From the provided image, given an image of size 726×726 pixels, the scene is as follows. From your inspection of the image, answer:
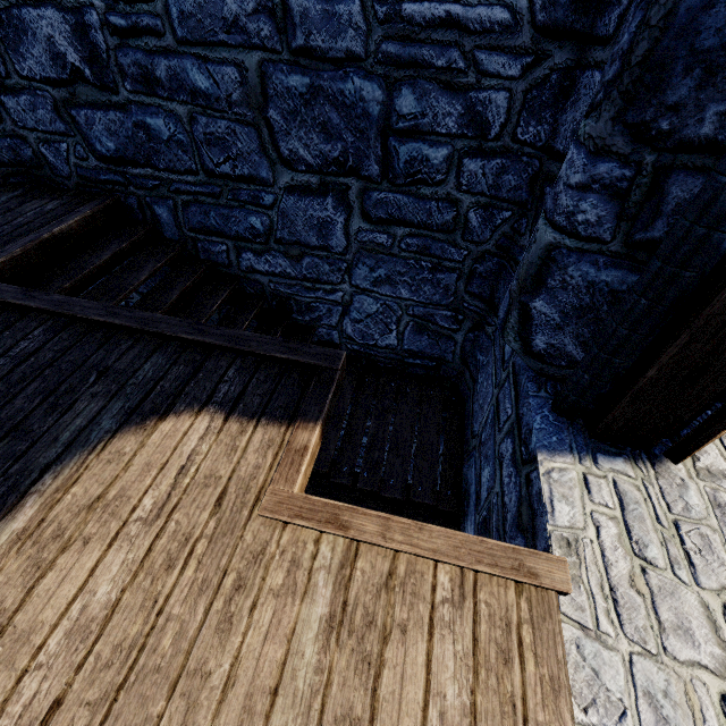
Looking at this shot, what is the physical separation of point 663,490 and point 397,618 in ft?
5.56

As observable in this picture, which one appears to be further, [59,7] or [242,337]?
[59,7]

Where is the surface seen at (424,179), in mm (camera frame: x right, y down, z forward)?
(575, -1705, 3379)

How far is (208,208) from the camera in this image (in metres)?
4.06

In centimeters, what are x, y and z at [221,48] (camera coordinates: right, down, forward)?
(-117, -261, 301)

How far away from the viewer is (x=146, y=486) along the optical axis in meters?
1.91

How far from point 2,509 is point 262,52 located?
142 inches

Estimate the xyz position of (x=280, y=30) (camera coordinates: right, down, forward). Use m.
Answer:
(-0.65, -2.61, 2.85)

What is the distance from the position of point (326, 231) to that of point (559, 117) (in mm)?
2286

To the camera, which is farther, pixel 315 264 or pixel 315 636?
pixel 315 264

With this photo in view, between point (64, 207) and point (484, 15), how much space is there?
442cm

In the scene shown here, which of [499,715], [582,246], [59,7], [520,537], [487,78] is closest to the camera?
[499,715]

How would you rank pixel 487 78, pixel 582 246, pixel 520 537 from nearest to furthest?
pixel 582 246 < pixel 520 537 < pixel 487 78

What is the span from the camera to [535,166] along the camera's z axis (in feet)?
9.92

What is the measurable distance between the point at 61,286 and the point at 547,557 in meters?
4.38

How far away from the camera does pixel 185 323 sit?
2.70 metres

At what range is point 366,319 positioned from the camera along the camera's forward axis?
4676 mm

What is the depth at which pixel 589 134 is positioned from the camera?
5.63 ft

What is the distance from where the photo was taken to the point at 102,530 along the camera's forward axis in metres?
1.74

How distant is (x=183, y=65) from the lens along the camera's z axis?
316 centimetres

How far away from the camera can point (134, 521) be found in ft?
5.82

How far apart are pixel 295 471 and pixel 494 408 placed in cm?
212

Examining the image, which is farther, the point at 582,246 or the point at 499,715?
the point at 582,246
